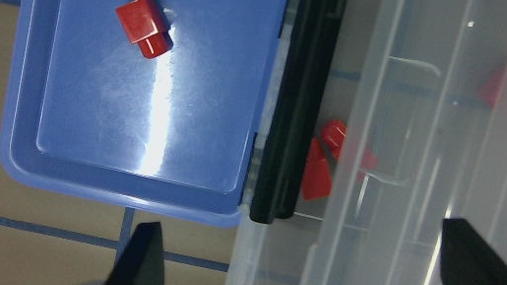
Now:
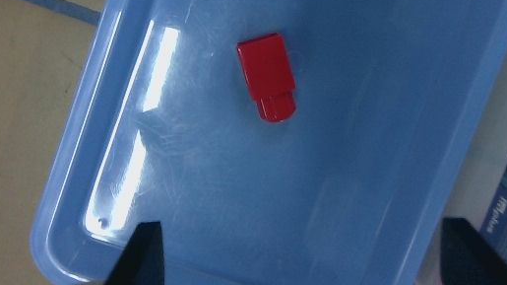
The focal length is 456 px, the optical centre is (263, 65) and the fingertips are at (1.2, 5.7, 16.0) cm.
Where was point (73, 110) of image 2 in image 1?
[13, 63]
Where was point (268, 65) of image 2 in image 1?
[138, 19]
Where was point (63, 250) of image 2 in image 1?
[23, 159]
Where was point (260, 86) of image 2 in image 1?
[136, 33]
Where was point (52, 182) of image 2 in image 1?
[7, 111]
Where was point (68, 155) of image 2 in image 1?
[15, 92]
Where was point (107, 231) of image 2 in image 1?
[55, 147]
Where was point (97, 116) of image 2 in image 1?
[32, 68]
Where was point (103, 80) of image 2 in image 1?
[31, 42]
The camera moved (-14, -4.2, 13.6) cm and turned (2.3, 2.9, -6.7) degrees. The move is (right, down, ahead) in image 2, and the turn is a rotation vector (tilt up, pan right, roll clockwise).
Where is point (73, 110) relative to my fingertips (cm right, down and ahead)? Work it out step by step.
In image 1: (13, 63)
Lens distortion: small
With the camera's turn undone = (13, 63) rotated by (-2.3, -2.9, 6.7) degrees = (-17, 50)
Shift in x = -17 − 73 = -90 px
Pixels from centre = -17 − 263 = -280 px
Depth = (focal length × move right − pixels from centre × move ahead) ÷ shift = (456 × (-14) − (-280) × 13.6) ÷ (-90) = (-6384 − (-3808)) ÷ (-90) = -2576 ÷ (-90) = 28.6 cm
Right of the camera = (x − centre x) × depth ÷ focal length = (73 − 263) × 28.6 ÷ 456 = -11.9 cm
Down from the camera = (y − centre y) × depth ÷ focal length = (110 − 65) × 28.6 ÷ 456 = 2.8 cm
Offset = (right, down, depth) − fingertips = (-11.9, 2.8, 28.6) − (1.2, 5.7, 16.0) = (-13.1, -2.9, 12.6) cm
If I closed now, would that point be between the fingertips? no
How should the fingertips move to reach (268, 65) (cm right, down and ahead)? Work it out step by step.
In image 1: (138, 19)
Lens distortion: small
With the camera's turn undone = (138, 19) rotated by (-2.3, -2.9, 6.7) degrees = (119, 21)
Shift in x = 119 − 268 = -149 px
Pixels from centre = 119 − 263 = -144 px
Depth = (focal length × move right − pixels from centre × move ahead) ÷ shift = (456 × (-14) − (-144) × 13.6) ÷ (-149) = (-6384 − (-1958.4)) ÷ (-149) = -4425.6 ÷ (-149) = 29.7 cm
Right of the camera = (x − centre x) × depth ÷ focal length = (268 − 263) × 29.7 ÷ 456 = 0.3 cm
Down from the camera = (y − centre y) × depth ÷ focal length = (65 − 65) × 29.7 ÷ 456 = 0.0 cm
Offset = (right, down, depth) − fingertips = (0.3, 0.0, 29.7) − (1.2, 5.7, 16.0) = (-0.9, -5.7, 13.7) cm
If I closed now, would that point be between the fingertips? no
